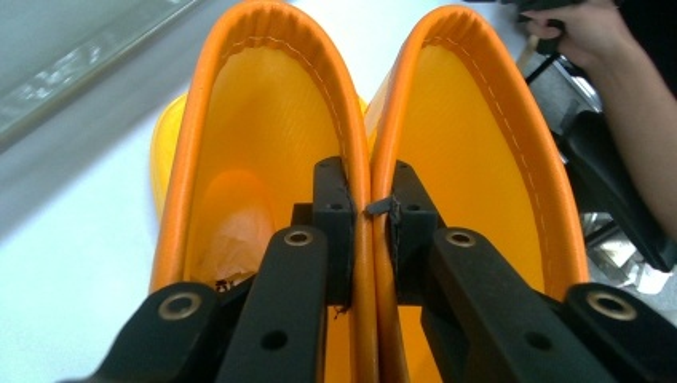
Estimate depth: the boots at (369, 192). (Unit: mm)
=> ~97mm
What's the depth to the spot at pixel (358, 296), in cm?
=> ~8.5cm
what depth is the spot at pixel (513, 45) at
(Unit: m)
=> ~0.439m
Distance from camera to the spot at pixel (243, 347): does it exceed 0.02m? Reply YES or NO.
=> YES
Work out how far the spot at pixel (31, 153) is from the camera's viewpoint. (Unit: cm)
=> ~22.8cm
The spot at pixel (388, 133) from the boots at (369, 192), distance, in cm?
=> ~2.0cm
